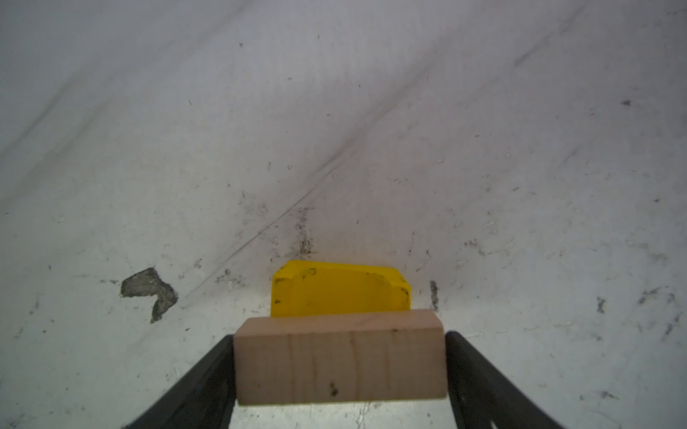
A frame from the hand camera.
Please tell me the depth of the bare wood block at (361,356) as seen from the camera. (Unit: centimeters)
Maybe 8.3cm.

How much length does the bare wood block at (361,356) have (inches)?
around 2.8in

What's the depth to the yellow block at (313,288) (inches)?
Roughly 4.2in from the viewpoint.

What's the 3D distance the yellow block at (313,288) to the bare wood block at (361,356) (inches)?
1.4in

